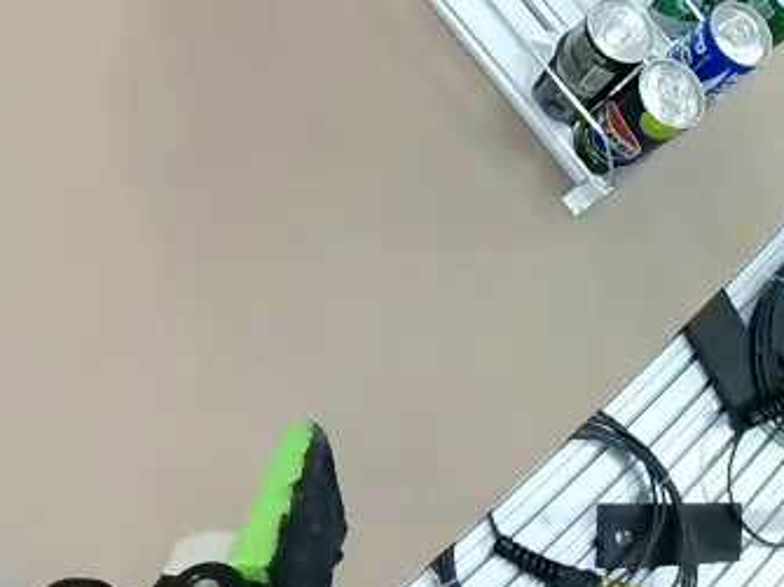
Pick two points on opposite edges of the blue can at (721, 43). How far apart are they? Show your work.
Actual size ≈ 4.8 cm
Endpoints: (704, 22), (747, 74)
Size in the image = √((747 - 704)² + (74 - 22)²) = 67 px
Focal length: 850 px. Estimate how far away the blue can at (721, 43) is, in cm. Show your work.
Depth = focal length × actual size / size in the image = 850 × 4.8 / 67 = 60.9 cm
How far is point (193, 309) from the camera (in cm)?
54.0
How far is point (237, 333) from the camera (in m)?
0.546
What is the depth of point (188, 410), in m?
0.519
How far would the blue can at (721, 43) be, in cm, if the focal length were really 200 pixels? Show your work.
Depth = focal length × actual size / size in the image = 200 × 4.8 / 67 = 14.3 cm
